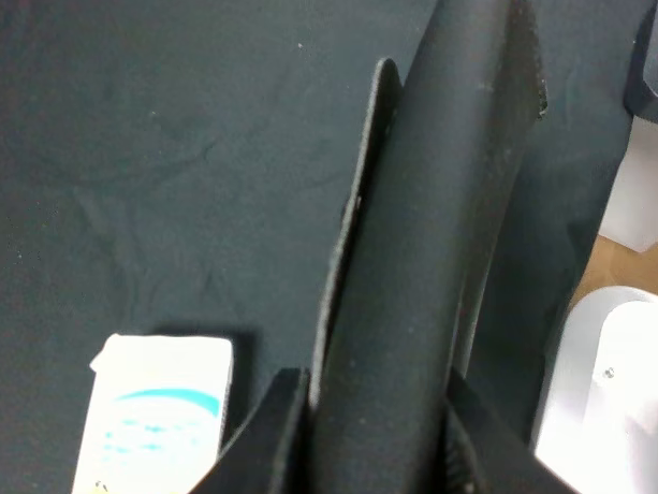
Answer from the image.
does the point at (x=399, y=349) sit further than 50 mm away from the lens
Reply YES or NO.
YES.
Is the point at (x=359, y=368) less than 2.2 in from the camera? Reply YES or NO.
NO.
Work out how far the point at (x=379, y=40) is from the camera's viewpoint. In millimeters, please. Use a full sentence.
The point at (x=379, y=40) appears at a camera distance of 470 mm.
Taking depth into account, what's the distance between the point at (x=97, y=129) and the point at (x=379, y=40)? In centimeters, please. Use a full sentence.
The distance from the point at (x=97, y=129) to the point at (x=379, y=40) is 20.4 cm.
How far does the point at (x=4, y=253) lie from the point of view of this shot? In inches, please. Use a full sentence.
Looking through the camera, the point at (x=4, y=253) is about 15.2 in away.
